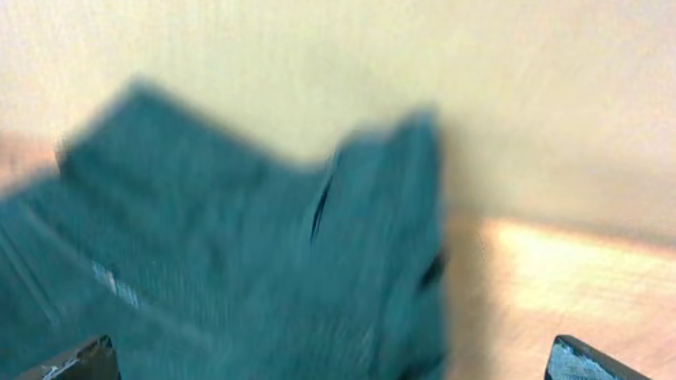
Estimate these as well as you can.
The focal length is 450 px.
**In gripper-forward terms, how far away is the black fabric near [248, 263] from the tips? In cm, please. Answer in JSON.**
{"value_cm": 9.6}

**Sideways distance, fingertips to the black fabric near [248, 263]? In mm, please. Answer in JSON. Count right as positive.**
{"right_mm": -39}

